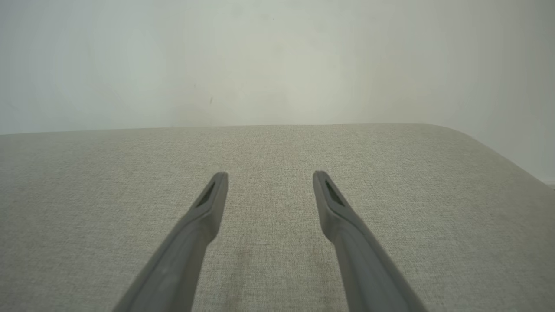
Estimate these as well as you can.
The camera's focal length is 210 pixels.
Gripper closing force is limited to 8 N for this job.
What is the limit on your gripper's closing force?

My closing force is limited to 8 N.

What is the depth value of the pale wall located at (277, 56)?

18.4 in

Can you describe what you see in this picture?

My two gripper fingers reach out over an empty, textured greyish-beige surface, with a plain pale wall behind it.

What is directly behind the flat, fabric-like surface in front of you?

A plain pale wall is behind the surface.

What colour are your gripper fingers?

Dark grey.

